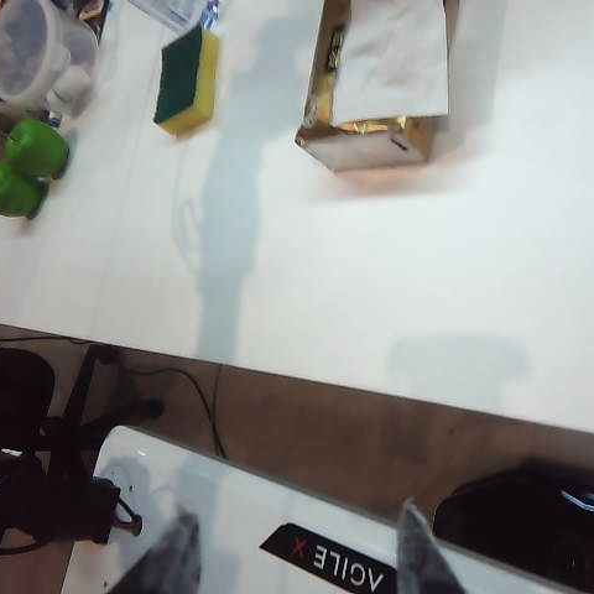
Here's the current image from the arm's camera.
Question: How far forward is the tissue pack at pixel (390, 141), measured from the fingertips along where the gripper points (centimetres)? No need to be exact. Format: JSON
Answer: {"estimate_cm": 34}

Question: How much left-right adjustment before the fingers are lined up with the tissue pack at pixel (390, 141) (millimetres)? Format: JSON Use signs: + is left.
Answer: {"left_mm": -27}

